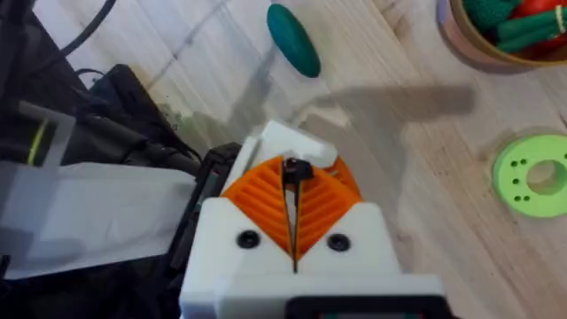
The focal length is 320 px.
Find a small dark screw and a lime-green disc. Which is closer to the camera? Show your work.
Small dark screw: pixel (249, 237), depth: about 14.7 cm
Lime-green disc: pixel (536, 149), depth: about 33.1 cm
Comparison: 14.7 < 33.1
Closer: small dark screw
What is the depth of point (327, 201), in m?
0.17
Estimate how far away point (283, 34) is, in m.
0.35
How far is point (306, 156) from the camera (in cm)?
21.7
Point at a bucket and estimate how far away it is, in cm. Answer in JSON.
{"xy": [465, 39], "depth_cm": 28.3}
